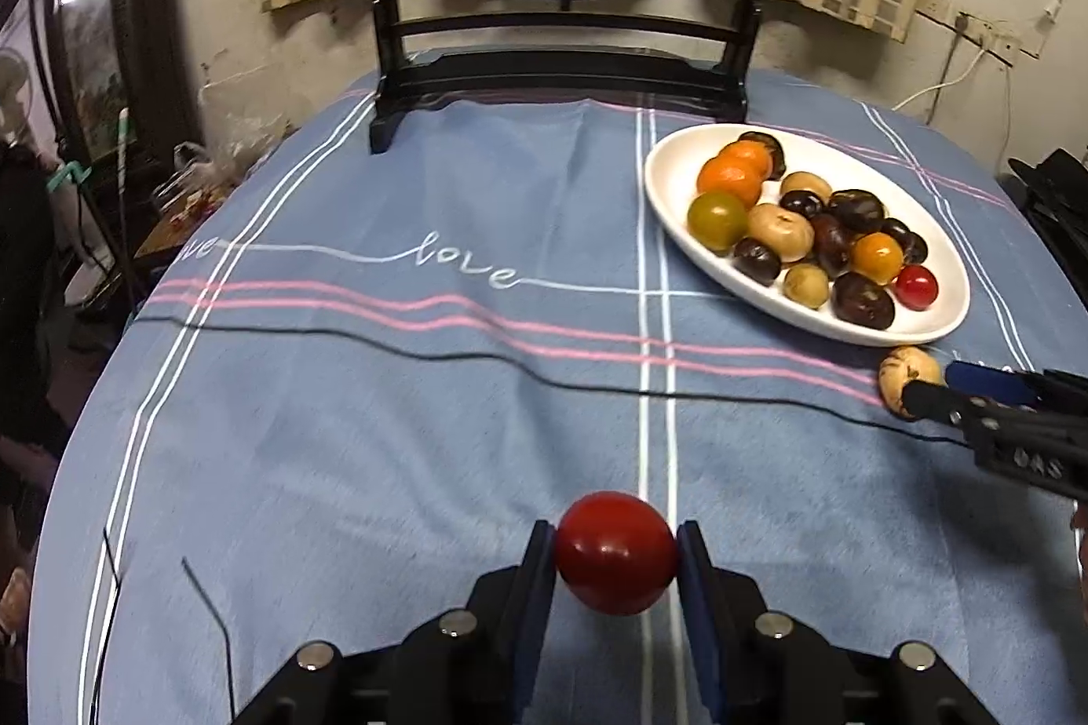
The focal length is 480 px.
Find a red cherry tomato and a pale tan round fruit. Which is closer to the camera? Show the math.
Red cherry tomato: pixel (615, 548), depth: about 10.9 cm
Pale tan round fruit: pixel (908, 363), depth: about 23.1 cm
Comparison: 10.9 < 23.1
Closer: red cherry tomato
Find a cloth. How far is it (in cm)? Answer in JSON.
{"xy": [450, 335], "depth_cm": 24.0}
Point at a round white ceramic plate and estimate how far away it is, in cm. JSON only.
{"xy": [677, 158], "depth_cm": 33.0}
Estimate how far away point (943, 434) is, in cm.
24.5
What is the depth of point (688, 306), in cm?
27.6
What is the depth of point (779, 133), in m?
0.369
